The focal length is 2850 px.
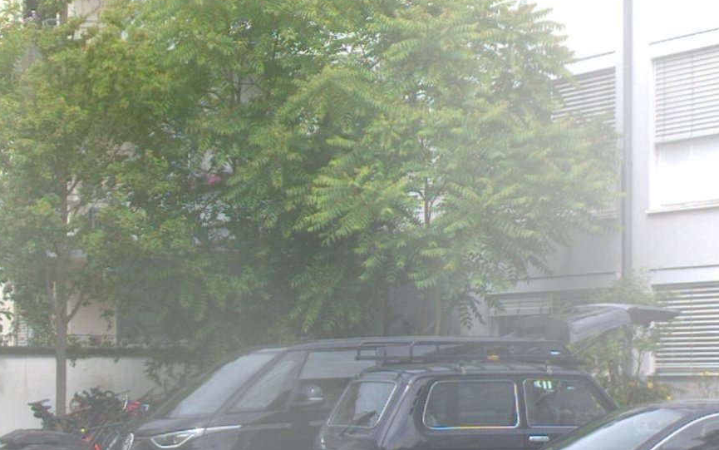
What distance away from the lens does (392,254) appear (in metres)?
37.7

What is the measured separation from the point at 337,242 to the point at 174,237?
2.43 m

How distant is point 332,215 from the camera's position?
1464 inches

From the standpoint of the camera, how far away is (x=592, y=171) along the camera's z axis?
3573 centimetres

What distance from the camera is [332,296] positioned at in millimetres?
37583

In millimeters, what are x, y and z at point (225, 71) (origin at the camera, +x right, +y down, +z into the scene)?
(-1796, -2050, 38264)

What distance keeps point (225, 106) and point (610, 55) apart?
234 inches

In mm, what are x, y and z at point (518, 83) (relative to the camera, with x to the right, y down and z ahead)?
(2152, -1895, 38658)

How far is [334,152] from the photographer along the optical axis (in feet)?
124

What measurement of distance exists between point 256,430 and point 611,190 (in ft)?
38.9

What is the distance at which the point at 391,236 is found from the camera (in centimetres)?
3562

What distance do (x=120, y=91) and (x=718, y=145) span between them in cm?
802

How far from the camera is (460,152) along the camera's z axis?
1448 inches

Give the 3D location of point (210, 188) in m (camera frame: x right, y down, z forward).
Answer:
(-2.11, -0.51, 40.37)

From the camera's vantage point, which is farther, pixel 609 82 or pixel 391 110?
pixel 609 82

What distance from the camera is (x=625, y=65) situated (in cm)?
4049

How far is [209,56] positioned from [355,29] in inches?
100

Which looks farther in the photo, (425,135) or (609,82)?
(609,82)

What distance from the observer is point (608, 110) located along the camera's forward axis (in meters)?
39.6

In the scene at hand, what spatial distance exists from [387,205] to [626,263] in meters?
5.81
